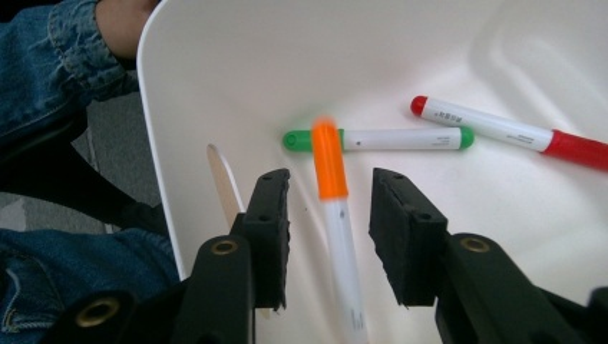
Estimate how far from the lens the green-capped marker seen at (373, 138) is.

In camera coordinates, the green-capped marker seen at (373, 138) has a depth of 22.4 centimeters.

So how far away from us is the red-capped marker seen at (502, 129) in this picture?

The red-capped marker seen at (502, 129) is at a depth of 20.8 centimeters.

Next: the orange-capped marker seen at (330, 162) or the point at (129, 91), which is closer to the camera?

Looking at the orange-capped marker seen at (330, 162) and the point at (129, 91), what sits nearer the lens is the orange-capped marker seen at (330, 162).

Which one is closer up, the point at (62, 221) or the point at (293, 275)?

In the depth comparison of the point at (62, 221) and the point at (293, 275), the closer one is the point at (293, 275).

Which is closer to where the photo was taken from, the point at (297, 168) or the point at (505, 265)?

Of the point at (297, 168) and the point at (505, 265), the lower depth value goes to the point at (505, 265).

how far away is the point at (36, 86) from the camera in this shot

Measured from the camera, the point at (36, 86) is 27.0 centimeters away.

